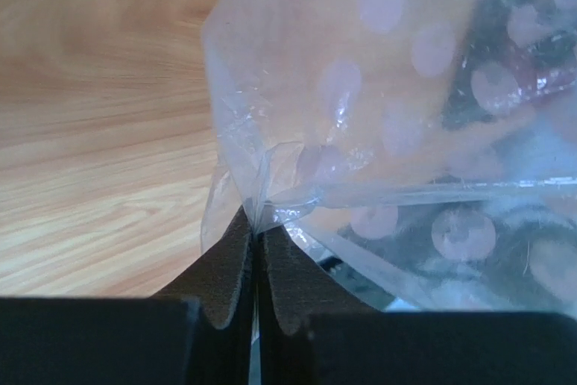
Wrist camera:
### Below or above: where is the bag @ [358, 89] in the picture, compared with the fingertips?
above

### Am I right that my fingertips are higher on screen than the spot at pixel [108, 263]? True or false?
true

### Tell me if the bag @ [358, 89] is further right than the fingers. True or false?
true

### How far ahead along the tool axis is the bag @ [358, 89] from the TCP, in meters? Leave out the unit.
0.117

